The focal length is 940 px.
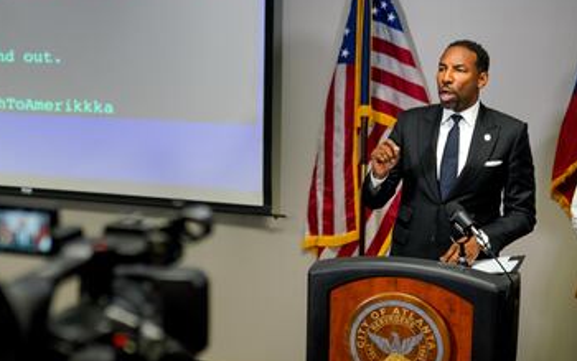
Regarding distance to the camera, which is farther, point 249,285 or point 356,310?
point 249,285

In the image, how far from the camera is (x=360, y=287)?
109 inches

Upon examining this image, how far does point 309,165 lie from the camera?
4.28 metres

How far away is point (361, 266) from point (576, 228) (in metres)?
1.10

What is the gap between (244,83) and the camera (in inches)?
167

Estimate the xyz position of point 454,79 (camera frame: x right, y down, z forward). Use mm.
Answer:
(584, -355, 3349)

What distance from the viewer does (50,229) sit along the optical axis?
1092mm

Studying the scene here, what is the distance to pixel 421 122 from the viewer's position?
347 centimetres

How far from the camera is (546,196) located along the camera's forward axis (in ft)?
12.9

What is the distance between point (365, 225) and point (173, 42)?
1229 mm

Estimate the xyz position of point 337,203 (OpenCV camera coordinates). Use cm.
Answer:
(21, 10, 417)

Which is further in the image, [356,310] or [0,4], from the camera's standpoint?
[0,4]

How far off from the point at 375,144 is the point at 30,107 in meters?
1.78

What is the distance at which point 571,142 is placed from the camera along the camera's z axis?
3.76 metres

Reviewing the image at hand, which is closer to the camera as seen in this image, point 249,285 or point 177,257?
point 177,257

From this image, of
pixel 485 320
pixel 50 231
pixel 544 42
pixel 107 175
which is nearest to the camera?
pixel 50 231

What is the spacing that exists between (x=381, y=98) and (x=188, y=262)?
118cm

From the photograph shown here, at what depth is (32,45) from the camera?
4617 mm

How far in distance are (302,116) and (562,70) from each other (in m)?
1.13

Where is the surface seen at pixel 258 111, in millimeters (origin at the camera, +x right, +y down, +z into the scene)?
(-139, -314, 4247)

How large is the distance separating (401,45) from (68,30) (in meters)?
1.64

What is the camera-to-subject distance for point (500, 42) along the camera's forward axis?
3921mm

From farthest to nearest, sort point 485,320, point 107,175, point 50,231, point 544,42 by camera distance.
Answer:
point 107,175, point 544,42, point 485,320, point 50,231
